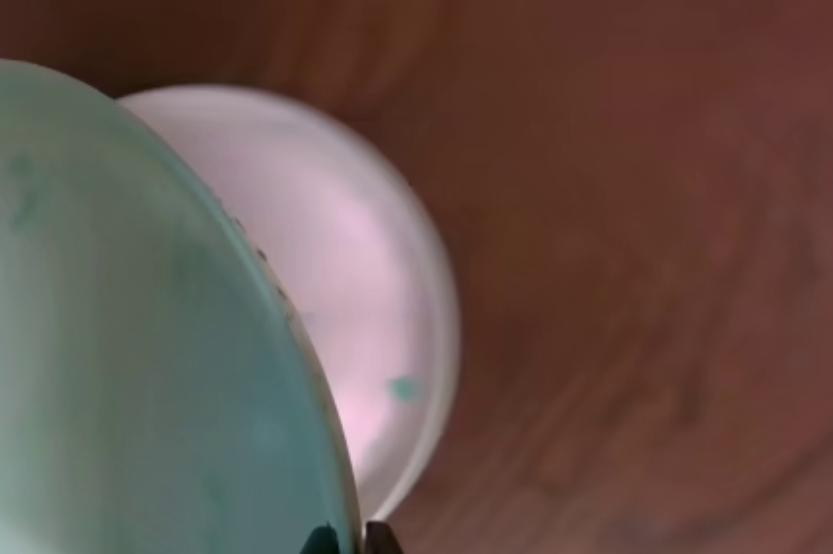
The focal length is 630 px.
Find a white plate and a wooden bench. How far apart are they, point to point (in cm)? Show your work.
White plate: pixel (376, 292), depth ≈ 24.2 cm
Wooden bench: pixel (697, 292), depth ≈ 24.3 cm
Offset in the image plane ≈ 12.4 cm
Depth offset = 24.3 - 24.2 = 0.1 cm
Straight-line distance = √(offset in the image plane² + depth offset²) = √(12.4² + 0.1²) = 12.4 cm
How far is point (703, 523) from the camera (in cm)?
23.2
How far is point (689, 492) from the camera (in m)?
0.234
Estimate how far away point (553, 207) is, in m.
0.249
